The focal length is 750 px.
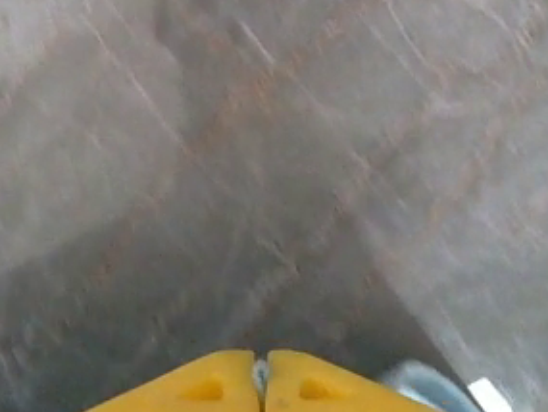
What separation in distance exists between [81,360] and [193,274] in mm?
33

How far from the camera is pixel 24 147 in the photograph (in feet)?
0.506

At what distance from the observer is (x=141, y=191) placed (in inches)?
6.17

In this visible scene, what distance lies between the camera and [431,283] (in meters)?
0.161

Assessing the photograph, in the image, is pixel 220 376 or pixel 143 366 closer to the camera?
pixel 220 376

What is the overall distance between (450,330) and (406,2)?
0.070 m

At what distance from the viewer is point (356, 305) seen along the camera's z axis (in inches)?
6.43

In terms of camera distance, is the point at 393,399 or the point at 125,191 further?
the point at 125,191

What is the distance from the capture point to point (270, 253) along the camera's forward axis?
160mm

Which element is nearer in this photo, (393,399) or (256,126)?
(393,399)

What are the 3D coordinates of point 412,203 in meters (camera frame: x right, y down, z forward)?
(0.028, -0.001, 0.155)

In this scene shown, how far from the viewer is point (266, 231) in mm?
159

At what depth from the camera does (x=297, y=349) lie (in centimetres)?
16.7

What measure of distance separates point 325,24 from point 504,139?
0.140 feet

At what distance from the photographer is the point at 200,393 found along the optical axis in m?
0.084

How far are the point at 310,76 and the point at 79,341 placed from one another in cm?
7.7

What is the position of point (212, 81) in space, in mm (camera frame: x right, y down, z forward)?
(-12, -25, 148)

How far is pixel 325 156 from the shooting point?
0.153 metres

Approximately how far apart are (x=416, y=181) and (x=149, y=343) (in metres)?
0.067

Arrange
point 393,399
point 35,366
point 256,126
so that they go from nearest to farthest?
point 393,399 < point 256,126 < point 35,366

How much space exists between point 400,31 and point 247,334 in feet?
0.236

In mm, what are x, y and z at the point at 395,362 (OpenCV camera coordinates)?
(26, 33, 168)

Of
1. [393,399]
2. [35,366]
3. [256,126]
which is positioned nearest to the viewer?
[393,399]
